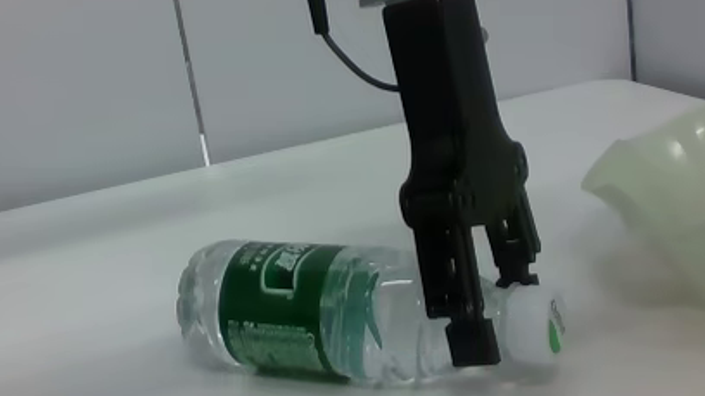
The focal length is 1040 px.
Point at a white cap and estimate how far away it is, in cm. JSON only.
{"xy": [536, 310], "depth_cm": 42.5}
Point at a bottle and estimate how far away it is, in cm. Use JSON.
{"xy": [272, 306], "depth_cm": 46.5}
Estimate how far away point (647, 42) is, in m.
0.931
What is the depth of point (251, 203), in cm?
76.1
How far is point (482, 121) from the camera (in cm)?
40.6
